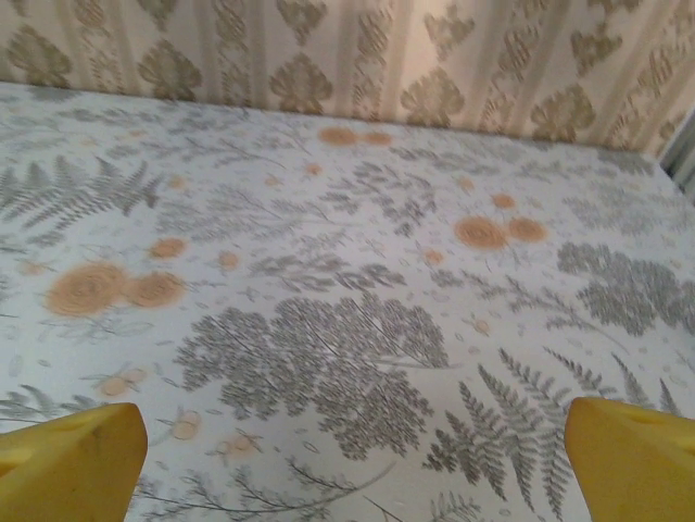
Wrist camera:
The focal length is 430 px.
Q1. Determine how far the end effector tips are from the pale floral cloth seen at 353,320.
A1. roughly 6.8 inches

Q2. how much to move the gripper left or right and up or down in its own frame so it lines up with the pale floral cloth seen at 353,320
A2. right 0.1 inches; down 2.9 inches

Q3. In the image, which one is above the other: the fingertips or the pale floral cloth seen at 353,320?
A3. the pale floral cloth seen at 353,320

